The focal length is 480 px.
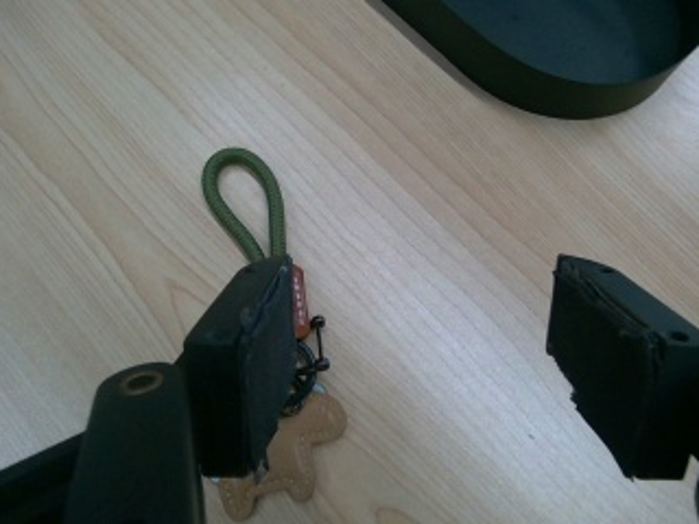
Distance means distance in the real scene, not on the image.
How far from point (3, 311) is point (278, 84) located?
0.532 feet

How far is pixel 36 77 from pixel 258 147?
4.64 inches

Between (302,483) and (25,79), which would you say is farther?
(25,79)

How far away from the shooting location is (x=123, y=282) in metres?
0.214

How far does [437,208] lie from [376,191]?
3.1cm

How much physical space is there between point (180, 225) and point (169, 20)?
0.392 feet

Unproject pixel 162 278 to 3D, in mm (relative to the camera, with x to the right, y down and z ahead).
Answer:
(-82, 7, 215)

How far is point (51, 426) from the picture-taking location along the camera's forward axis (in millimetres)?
195

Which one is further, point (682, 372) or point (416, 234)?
point (416, 234)

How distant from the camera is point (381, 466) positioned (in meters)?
0.192

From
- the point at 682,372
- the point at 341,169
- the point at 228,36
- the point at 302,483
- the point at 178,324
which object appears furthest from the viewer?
the point at 228,36

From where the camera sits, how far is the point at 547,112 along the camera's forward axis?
0.243m

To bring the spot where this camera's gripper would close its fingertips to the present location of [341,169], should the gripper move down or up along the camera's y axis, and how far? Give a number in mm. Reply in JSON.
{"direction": "up", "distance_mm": 54}

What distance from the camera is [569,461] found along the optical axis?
0.635 ft

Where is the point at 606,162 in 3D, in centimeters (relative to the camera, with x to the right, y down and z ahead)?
(13.4, -5.2, 23.8)

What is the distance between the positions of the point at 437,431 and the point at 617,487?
0.260 feet

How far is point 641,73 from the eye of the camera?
25.3cm

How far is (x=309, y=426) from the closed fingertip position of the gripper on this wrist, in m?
0.105

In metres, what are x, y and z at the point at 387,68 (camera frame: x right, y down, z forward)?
(0.021, -0.103, 0.252)

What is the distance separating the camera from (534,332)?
0.210 metres

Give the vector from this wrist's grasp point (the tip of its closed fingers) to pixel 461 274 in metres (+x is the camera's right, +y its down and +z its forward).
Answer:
(0.036, -0.003, 0.106)

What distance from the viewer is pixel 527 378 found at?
0.204m

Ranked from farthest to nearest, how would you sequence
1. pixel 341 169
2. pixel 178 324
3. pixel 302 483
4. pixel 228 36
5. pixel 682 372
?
pixel 228 36
pixel 341 169
pixel 178 324
pixel 302 483
pixel 682 372

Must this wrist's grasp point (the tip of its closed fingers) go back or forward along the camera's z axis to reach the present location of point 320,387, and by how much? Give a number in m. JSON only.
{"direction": "forward", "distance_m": 0.088}

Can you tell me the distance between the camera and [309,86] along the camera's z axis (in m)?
0.247

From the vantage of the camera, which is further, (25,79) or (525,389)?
(25,79)
